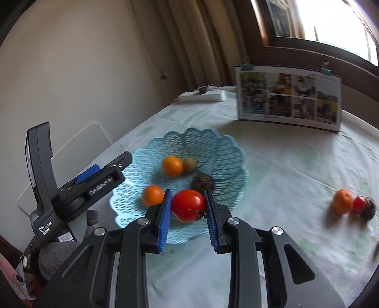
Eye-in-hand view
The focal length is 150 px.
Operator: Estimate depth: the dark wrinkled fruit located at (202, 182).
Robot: 216 millimeters
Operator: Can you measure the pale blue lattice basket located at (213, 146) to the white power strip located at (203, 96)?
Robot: 312 millimeters
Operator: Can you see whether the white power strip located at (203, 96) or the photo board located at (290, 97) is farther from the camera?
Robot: the white power strip
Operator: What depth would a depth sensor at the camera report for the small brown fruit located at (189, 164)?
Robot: 259 millimeters
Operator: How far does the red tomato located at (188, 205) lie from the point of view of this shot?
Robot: 106 millimeters
